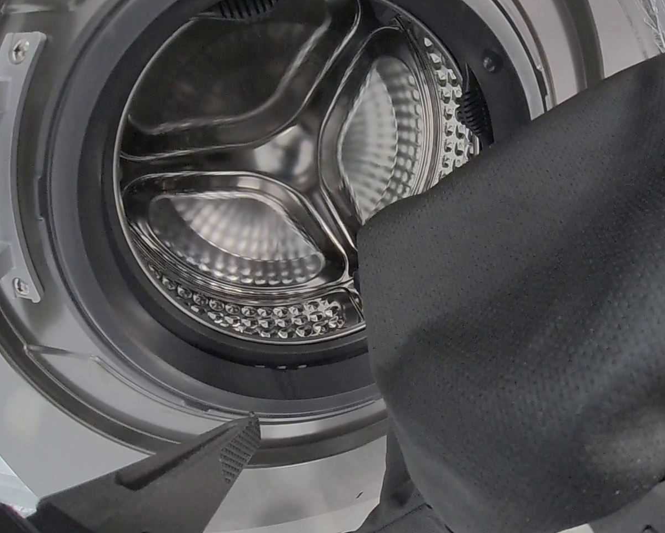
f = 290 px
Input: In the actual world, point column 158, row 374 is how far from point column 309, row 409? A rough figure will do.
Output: 129 mm
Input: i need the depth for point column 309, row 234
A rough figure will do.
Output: 498 mm
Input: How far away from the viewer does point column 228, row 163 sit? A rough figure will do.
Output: 403 mm
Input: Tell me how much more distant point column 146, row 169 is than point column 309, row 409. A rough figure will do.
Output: 133 mm
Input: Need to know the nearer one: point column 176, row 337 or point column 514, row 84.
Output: point column 514, row 84
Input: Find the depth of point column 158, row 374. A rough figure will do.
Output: 187 mm
